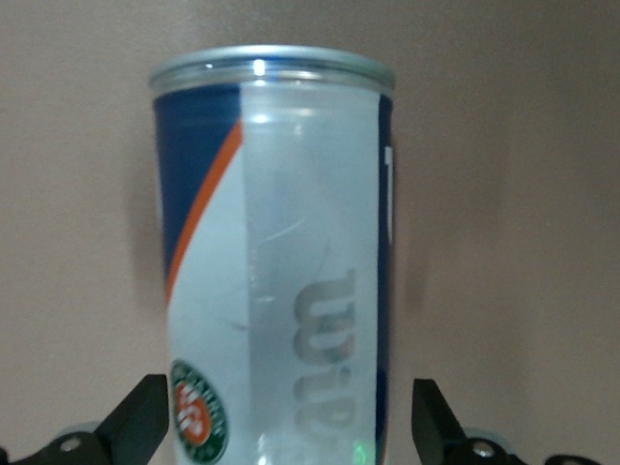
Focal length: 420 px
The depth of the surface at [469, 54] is 16.8 cm.
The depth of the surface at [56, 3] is 16.4 cm.
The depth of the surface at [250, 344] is 10.5 cm.
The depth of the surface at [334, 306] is 10.6 cm.
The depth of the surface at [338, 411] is 11.1 cm.
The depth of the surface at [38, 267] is 17.6 cm.
